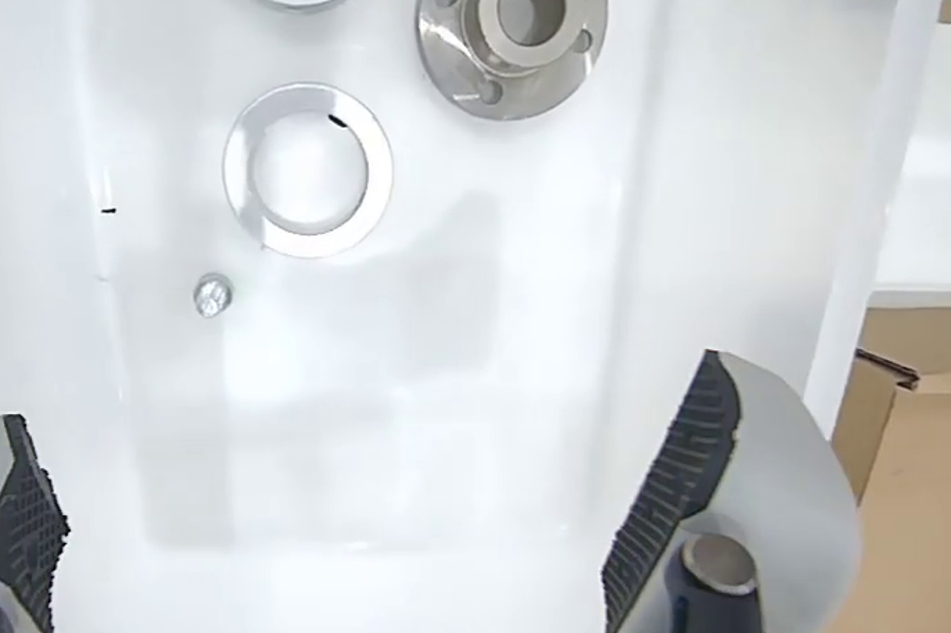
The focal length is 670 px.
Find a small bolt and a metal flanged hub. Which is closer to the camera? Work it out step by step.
Small bolt: pixel (215, 290), depth ≈ 21.6 cm
Metal flanged hub: pixel (510, 6), depth ≈ 18.1 cm
Compare the depths: 18.1 < 21.6
Closer to the camera: metal flanged hub
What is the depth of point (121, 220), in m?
0.21
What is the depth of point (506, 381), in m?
0.24
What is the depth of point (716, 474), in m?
0.09
